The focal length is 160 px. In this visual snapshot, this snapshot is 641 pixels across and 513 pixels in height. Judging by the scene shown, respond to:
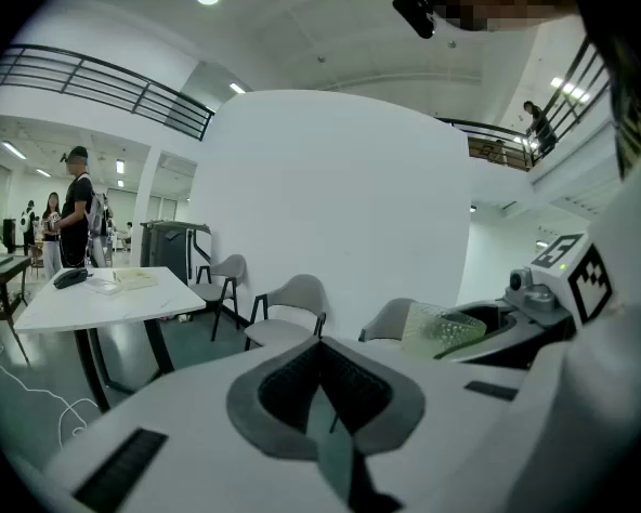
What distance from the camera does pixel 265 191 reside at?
157.4 cm

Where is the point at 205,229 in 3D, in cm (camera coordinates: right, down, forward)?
(-135.2, -31.5, 167.0)

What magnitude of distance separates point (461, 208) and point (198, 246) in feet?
7.968

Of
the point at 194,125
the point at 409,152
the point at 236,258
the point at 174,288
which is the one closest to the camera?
the point at 174,288

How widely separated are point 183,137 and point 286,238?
10.397 ft

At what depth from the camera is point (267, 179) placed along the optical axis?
5.155 feet

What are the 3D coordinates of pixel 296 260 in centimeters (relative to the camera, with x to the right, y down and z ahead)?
(-20.8, 3.3, 138.3)

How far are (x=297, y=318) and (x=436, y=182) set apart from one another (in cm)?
149.8

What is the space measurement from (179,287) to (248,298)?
1.066m

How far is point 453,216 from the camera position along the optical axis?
875 mm

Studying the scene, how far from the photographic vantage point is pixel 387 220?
3.515 ft

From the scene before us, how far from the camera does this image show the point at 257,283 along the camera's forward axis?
158.2cm

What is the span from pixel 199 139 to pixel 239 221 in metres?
2.646

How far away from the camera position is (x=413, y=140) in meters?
0.965

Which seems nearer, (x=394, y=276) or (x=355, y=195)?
(x=394, y=276)

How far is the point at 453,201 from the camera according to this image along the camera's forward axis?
34.32 inches

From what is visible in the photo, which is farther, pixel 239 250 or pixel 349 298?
pixel 239 250

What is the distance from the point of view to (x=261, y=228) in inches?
61.99

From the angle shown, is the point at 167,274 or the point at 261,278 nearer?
the point at 167,274

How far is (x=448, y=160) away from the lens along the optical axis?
2.842 ft

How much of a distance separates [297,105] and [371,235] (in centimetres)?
173.1

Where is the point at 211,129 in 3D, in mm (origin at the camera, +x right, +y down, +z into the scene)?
(-2134, -2530, 2380)

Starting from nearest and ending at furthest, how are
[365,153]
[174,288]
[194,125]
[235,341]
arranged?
[174,288] < [365,153] < [235,341] < [194,125]
